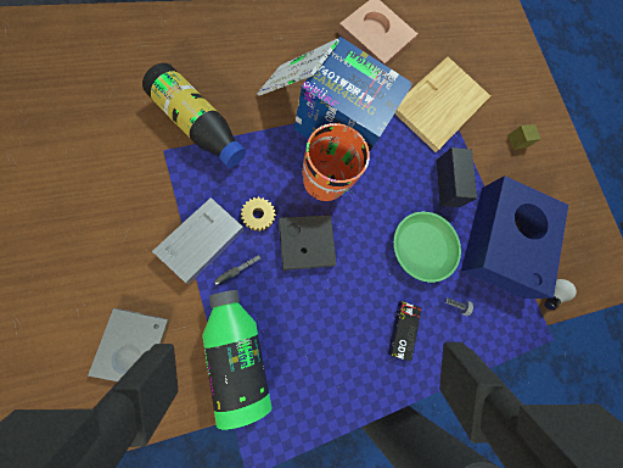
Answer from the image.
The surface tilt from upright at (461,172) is 90°.
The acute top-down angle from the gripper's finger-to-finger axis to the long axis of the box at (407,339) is 73°.
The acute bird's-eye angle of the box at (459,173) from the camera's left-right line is 89°.
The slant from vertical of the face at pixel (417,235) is 90°.
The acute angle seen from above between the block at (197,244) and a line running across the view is 49°.
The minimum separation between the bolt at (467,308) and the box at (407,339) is 3.4 centimeters.
